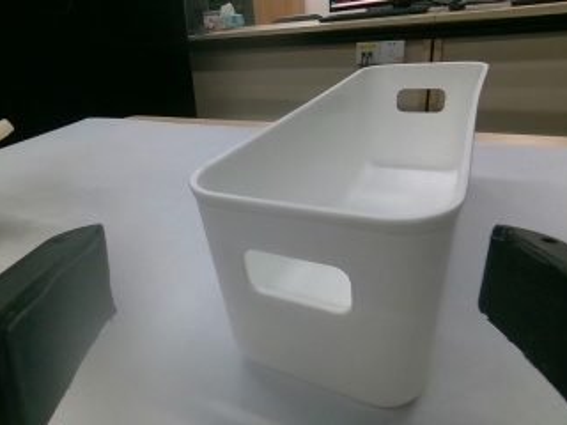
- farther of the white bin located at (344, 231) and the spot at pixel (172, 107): spot at pixel (172, 107)
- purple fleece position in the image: can't see any purple fleece
